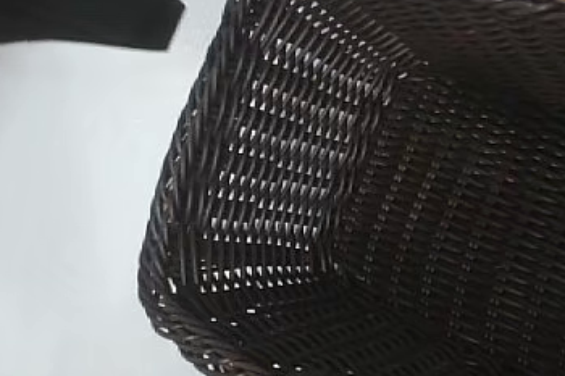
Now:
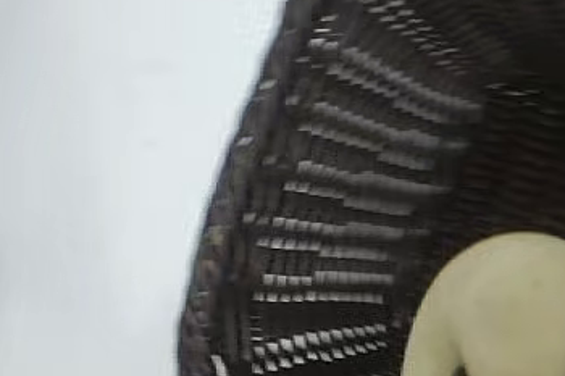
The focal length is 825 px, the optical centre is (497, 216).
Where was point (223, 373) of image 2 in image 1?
[175, 291]
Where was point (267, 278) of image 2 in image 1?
[213, 221]
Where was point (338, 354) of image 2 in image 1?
[270, 283]
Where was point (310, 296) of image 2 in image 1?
[249, 238]
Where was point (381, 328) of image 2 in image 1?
[307, 268]
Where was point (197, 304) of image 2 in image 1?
[155, 236]
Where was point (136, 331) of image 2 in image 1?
[114, 305]
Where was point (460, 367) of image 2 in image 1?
moved
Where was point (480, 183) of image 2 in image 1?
[388, 152]
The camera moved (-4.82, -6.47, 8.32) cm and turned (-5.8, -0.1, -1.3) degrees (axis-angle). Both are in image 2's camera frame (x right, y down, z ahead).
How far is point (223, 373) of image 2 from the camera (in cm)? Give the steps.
Same point in image 1: (175, 291)
Lens distortion: small
With the camera's turn undone = (175, 291) rotated by (5.8, 0.1, 1.3) degrees = (177, 200)
Disparity in y = 200 - 373 = -173 px
Pixels from centre = 200 - 216 = -16 px
Depth = (focal length * move down - pixels from centre * move ahead) / disparity = (825 * (-6.47) - (-16) * 8.32) / (-173) = (-5337.75 - (-133.12)) / (-173) = -5204.63 / (-173) = 30.1 cm
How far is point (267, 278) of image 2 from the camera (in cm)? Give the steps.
Same point in image 1: (213, 221)
Lens distortion: small
With the camera's turn undone = (213, 221) rotated by (5.8, 0.1, 1.3) degrees = (214, 131)
Disparity in y = 131 - 278 = -147 px
Pixels from centre = 131 - 216 = -85 px
Depth = (focal length * move down - pixels from centre * move ahead) / disparity = (825 * (-6.47) - (-85) * 8.32) / (-147) = (-5337.75 - (-707.2)) / (-147) = -4630.55 / (-147) = 31.5 cm
